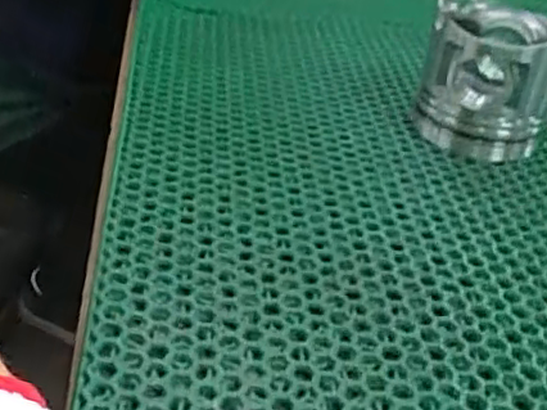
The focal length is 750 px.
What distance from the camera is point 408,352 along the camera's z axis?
0.341 m

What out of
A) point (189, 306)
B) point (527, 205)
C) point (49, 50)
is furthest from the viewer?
point (49, 50)

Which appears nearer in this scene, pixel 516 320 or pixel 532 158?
pixel 516 320

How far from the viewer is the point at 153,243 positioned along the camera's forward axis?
390mm

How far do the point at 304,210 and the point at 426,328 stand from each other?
11.6 cm

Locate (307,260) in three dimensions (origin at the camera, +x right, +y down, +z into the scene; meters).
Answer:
(0.018, 0.029, 0.396)

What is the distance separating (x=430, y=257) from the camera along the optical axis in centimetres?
40.5

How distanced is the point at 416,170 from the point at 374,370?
19.2cm

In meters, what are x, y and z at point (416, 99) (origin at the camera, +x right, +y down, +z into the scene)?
(0.105, -0.077, 0.546)

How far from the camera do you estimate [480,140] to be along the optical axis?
0.503 meters

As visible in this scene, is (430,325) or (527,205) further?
(527,205)

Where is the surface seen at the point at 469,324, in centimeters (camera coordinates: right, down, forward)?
(9.6, 5.8, 36.0)

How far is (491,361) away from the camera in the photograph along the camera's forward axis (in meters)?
0.339

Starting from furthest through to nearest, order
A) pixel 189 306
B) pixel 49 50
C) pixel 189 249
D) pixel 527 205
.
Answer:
pixel 49 50
pixel 527 205
pixel 189 249
pixel 189 306

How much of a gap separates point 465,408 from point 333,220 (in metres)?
0.148

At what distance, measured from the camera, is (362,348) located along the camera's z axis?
0.341 metres

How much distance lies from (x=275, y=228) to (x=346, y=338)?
93 millimetres

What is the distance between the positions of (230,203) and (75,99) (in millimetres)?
605

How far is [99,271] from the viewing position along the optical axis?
370mm

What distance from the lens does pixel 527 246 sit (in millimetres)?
425

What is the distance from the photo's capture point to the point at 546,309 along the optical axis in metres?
0.375

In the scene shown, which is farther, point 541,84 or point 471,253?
point 541,84

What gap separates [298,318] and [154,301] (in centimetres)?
6.9
